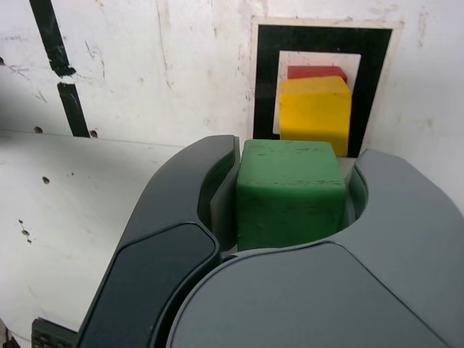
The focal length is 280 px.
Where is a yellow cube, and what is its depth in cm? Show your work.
Pixel: (315, 112)
Edge pixels: (279, 116), (349, 116)
Span in the image = 349 - 279 = 70 px
Physical span ~ 3.9 cm
Distance = focal length * physical span / span in the image = 280 * 3.9 / 70 = 15.6 cm
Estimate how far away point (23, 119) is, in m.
0.30
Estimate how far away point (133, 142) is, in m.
0.29
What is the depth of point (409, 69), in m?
0.21
